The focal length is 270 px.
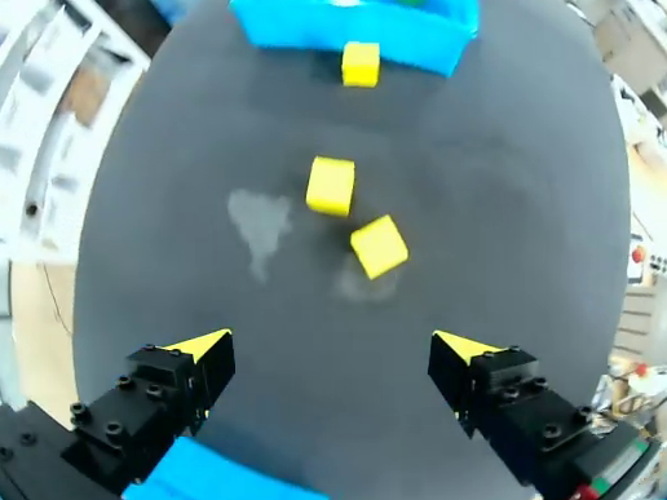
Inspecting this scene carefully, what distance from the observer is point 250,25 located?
0.649 feet

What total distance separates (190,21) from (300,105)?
0.893ft

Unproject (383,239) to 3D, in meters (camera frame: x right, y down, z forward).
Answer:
(0.034, -0.007, 0.185)

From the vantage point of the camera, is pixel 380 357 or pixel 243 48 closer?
pixel 380 357

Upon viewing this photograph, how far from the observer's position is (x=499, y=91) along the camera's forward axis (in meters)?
0.213

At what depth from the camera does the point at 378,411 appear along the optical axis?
0.205 metres

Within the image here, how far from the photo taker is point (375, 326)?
0.693 feet

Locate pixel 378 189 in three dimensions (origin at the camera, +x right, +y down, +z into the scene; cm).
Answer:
(3.7, -5.0, 21.8)

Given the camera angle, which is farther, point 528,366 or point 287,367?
point 287,367

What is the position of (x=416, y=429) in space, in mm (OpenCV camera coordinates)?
(75, 164, 200)

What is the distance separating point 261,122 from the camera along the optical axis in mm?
231

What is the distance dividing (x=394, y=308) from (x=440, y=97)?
0.200 m

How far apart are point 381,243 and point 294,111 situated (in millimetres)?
149

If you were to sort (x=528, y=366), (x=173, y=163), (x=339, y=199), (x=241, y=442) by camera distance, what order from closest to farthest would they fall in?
(x=528, y=366) → (x=339, y=199) → (x=241, y=442) → (x=173, y=163)

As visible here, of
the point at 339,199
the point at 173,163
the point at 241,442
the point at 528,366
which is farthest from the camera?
the point at 173,163

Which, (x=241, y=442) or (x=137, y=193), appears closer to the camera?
(x=241, y=442)

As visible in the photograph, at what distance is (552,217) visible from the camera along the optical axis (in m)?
0.202

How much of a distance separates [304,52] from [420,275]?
25.2cm

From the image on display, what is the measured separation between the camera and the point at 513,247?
0.670 feet

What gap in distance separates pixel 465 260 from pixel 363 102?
167 mm

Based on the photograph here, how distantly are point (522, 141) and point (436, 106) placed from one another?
0.098 metres

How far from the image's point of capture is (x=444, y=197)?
0.697ft

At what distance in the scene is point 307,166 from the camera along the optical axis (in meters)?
0.224
